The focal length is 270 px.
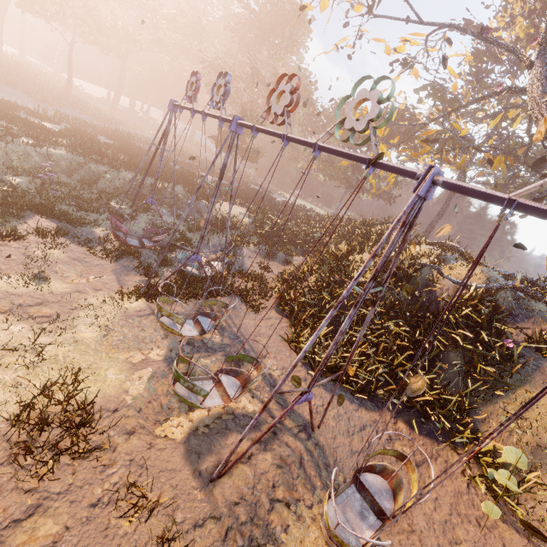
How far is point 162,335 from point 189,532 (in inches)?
195

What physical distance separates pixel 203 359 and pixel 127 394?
7.26ft

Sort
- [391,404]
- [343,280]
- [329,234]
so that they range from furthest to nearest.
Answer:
[329,234]
[343,280]
[391,404]

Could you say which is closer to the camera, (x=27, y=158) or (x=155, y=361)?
(x=155, y=361)

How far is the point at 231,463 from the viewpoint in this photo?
17.0ft

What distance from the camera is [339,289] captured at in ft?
37.0

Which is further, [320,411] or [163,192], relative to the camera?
[163,192]

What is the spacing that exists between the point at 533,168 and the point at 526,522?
1998 cm

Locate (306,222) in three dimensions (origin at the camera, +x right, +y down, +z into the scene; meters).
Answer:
(3.03, -4.68, 25.16)

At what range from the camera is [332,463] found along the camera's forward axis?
6.57 meters

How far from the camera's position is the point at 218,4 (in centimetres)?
6353

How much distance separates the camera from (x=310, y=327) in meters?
10.7

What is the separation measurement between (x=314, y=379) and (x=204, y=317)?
500cm

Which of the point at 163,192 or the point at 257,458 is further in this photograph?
the point at 163,192

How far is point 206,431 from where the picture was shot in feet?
20.1

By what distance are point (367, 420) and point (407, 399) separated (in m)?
1.64

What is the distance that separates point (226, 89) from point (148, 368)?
853cm

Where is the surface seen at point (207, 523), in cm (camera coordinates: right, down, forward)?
(-108, 409, 448)

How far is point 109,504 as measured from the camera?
420cm

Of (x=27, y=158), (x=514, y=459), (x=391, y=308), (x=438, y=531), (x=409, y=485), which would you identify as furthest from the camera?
(x=27, y=158)

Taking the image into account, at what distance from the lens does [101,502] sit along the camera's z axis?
13.7ft

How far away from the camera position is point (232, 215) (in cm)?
2078

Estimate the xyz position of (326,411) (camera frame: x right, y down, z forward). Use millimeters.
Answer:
(1281, 3363, 6664)
